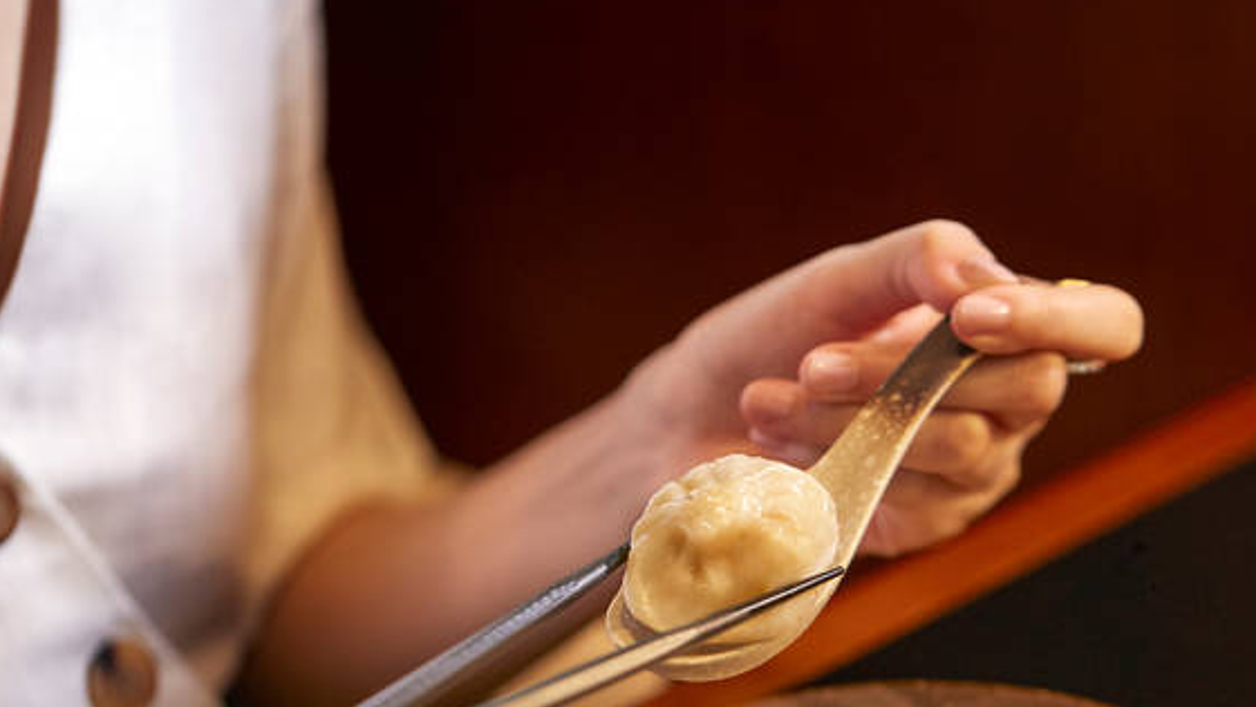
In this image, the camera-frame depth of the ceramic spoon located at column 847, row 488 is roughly 78.7 cm.
